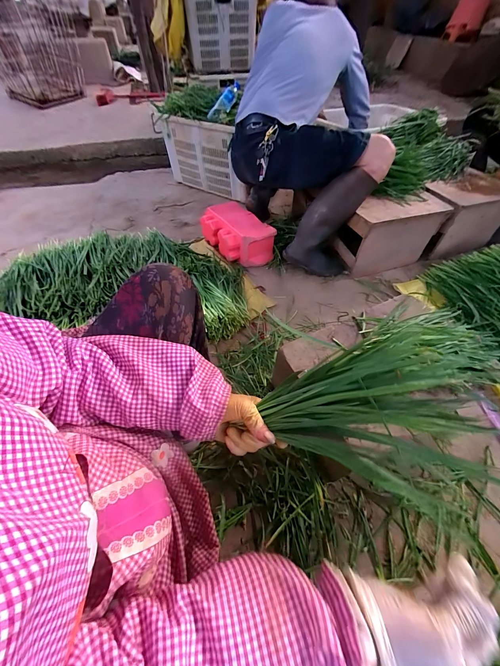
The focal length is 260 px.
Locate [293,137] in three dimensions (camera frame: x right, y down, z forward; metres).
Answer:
(0.150, -0.669, 0.890)

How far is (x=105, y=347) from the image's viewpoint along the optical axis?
1.156ft

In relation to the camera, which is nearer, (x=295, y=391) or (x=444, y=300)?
(x=295, y=391)

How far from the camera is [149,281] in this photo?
38.4 centimetres

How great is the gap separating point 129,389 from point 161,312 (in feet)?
0.387

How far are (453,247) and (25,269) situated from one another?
164.5cm

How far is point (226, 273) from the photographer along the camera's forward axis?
41.77 inches

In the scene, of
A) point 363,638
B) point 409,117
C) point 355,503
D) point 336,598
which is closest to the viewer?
point 363,638

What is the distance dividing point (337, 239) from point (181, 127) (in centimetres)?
95.4

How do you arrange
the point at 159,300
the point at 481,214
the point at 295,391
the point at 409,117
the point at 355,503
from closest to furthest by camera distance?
1. the point at 295,391
2. the point at 159,300
3. the point at 355,503
4. the point at 481,214
5. the point at 409,117

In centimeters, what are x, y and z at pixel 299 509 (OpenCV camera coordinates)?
(11.0, 39.1, 57.6)

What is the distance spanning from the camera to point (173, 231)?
4.232ft

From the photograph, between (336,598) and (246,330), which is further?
(246,330)

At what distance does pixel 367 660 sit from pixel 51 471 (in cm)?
29.1

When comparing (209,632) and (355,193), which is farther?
(355,193)

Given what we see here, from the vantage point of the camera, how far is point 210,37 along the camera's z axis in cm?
144.6

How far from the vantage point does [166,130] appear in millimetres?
1345

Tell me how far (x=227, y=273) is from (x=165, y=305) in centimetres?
69.1

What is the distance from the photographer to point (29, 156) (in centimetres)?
167.3

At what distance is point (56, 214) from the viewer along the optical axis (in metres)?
1.409

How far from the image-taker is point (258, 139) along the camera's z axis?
0.916 metres

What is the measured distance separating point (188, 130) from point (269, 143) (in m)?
0.626

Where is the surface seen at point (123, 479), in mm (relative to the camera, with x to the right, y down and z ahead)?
(-140, 162, 287)
